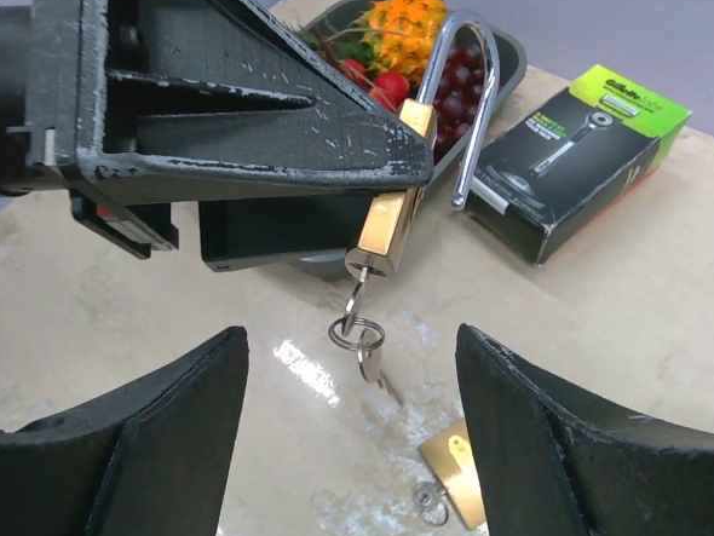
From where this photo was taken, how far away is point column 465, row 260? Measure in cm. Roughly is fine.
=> 45 cm.
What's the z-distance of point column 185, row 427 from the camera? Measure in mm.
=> Its depth is about 93 mm.
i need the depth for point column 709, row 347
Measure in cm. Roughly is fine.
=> Its depth is about 38 cm.
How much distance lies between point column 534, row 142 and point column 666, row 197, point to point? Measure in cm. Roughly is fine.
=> approx 16 cm
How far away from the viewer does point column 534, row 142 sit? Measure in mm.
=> About 412 mm from the camera.
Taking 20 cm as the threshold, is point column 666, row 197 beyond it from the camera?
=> yep
